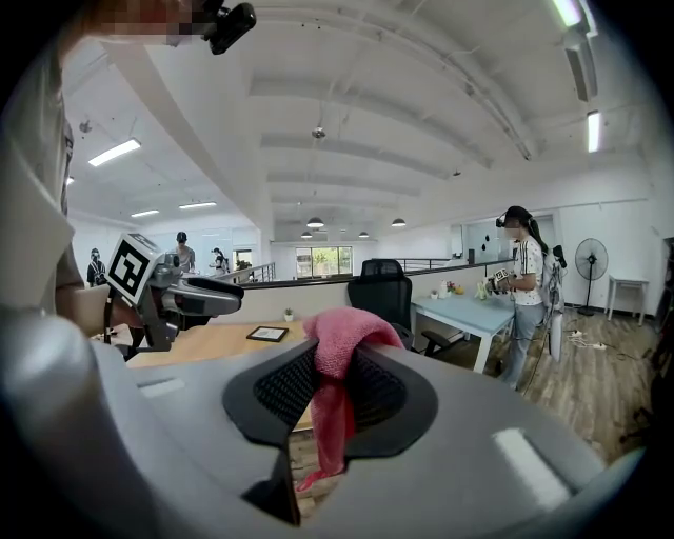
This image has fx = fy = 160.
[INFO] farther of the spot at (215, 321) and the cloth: the spot at (215, 321)
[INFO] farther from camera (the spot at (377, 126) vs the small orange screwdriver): not in this picture
